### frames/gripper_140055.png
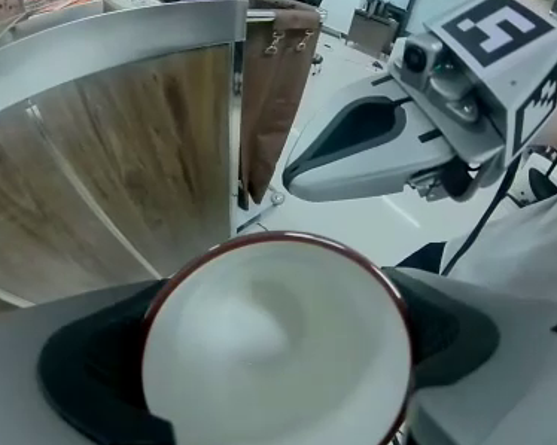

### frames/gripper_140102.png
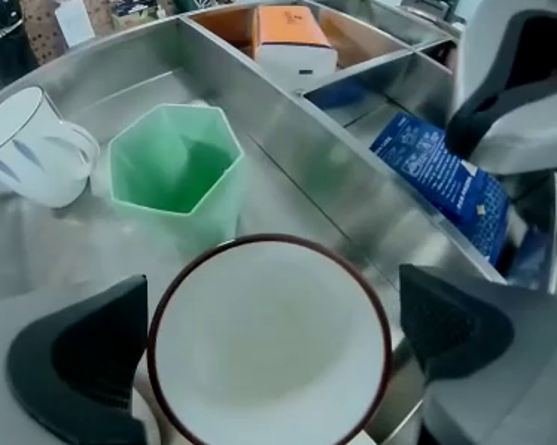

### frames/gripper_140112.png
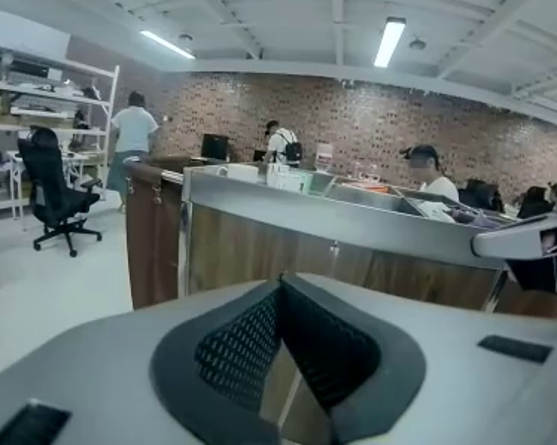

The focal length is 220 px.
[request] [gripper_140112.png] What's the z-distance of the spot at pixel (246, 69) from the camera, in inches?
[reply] 132.5
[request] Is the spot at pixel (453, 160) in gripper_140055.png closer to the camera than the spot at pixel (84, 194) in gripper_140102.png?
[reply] Yes
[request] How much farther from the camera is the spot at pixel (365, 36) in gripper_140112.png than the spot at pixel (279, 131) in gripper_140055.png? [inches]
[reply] 59.6
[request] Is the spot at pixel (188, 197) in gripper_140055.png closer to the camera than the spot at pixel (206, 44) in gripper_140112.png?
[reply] Yes
